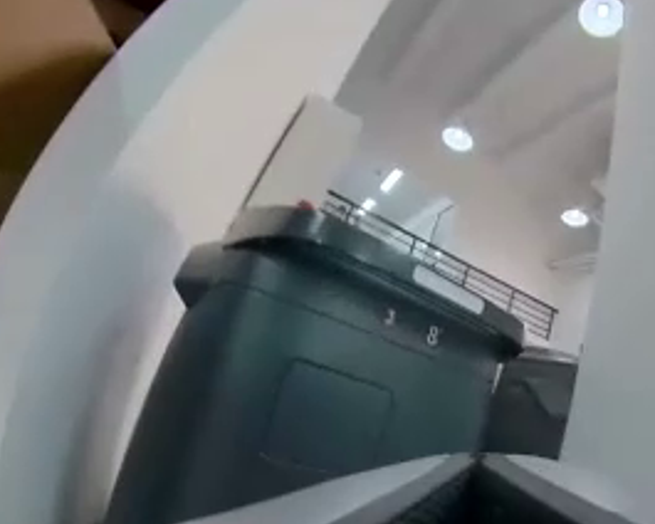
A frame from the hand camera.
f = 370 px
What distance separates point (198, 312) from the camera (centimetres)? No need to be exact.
Around 51 centimetres
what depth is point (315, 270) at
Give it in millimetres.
Around 491 millimetres
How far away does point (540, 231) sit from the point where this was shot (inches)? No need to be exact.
Around 228 inches
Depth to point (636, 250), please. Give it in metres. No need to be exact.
Around 0.51 metres
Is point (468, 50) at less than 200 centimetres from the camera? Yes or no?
No
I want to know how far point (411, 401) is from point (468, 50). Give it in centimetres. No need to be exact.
Around 505 centimetres
